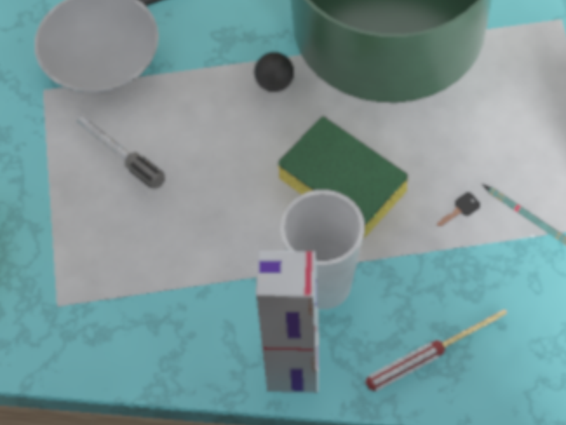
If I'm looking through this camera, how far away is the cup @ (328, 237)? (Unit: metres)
1.31
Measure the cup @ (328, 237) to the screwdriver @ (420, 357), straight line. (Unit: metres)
0.13
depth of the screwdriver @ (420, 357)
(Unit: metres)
1.28
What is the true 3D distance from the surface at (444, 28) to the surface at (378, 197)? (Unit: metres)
0.16
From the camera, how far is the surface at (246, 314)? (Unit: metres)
1.32
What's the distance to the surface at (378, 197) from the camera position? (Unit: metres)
1.34
